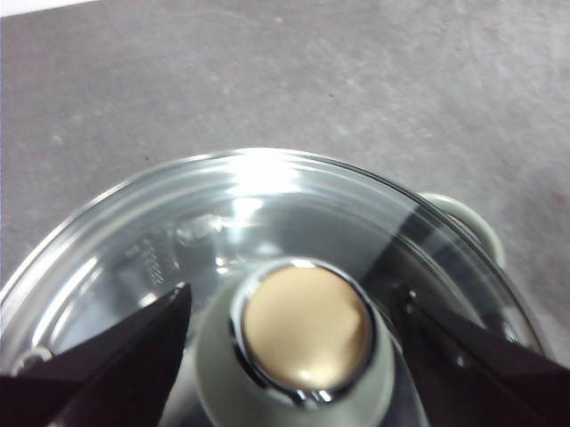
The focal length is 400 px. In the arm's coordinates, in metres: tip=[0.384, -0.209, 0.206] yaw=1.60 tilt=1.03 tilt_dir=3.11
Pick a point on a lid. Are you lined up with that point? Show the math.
Lid: at (200, 221)
Going straight down, the gripper lands at: (291, 295)
Gap right in the picture ~ -0.045 m
Gap up in the picture ~ 0.076 m
Picture right, in the arm's axes = (cos(yaw), sin(yaw)) = (cos(1.60), sin(1.60)) = (-0.029, 1.000)
Picture up, in the arm's axes = (-sin(yaw), cos(yaw)) = (-1.000, -0.029)
Move = gap right * picture right + gap up * picture up = -0.045 * (-0.029, 1.000) + 0.076 * (-1.000, -0.029) = (-0.075, -0.047) m
New position = tip + move = (0.384, -0.209) + (-0.075, -0.047) = (0.309, -0.256) m
Distance to move = sqrt((-0.075)**2 + (-0.047)**2) = 0.089 m
Lined up (within 0.02 m)? 0.089 >= 0.02, so no
